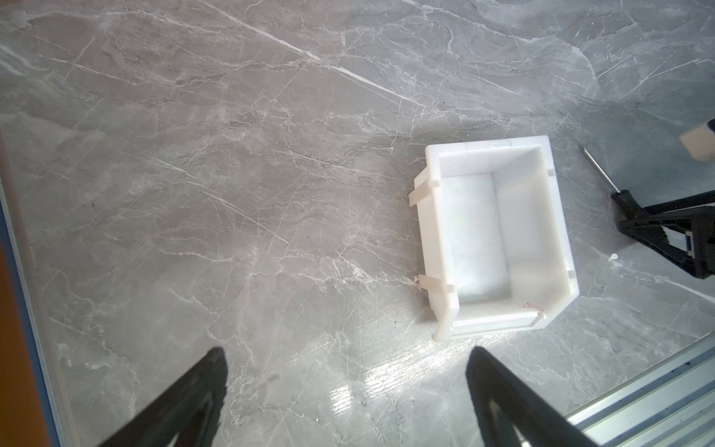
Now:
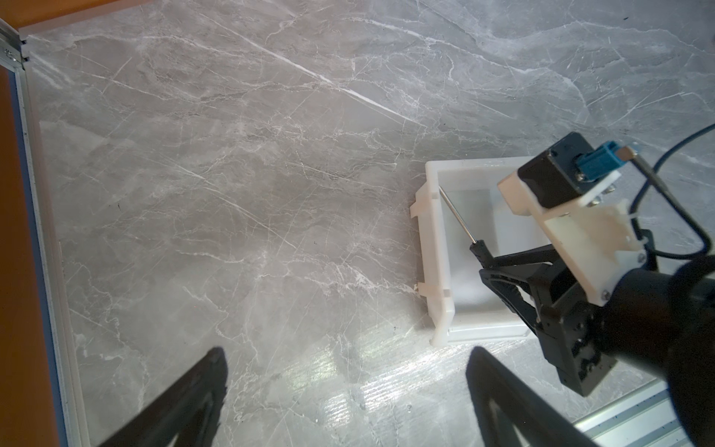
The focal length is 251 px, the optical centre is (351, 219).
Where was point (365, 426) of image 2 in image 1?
[367, 423]
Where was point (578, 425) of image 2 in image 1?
[581, 413]
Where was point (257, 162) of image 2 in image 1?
[241, 151]
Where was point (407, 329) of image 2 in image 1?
[408, 323]
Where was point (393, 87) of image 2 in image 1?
[388, 63]
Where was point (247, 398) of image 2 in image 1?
[244, 400]
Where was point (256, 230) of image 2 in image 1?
[244, 226]
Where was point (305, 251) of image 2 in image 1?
[299, 246]
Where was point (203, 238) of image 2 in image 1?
[188, 236]
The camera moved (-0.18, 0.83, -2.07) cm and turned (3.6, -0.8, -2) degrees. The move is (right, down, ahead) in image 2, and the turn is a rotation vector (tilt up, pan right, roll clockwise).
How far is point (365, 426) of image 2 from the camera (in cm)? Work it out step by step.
Same point in image 1: (367, 423)
Lens distortion: small, but non-square pixels can throw off triangulation
Depth by eye ≈ 27.9 cm
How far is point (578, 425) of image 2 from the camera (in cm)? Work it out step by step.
Same point in image 1: (581, 413)
Lens distortion: small, but non-square pixels can throw off triangulation
Depth by eye ≈ 28.5 cm
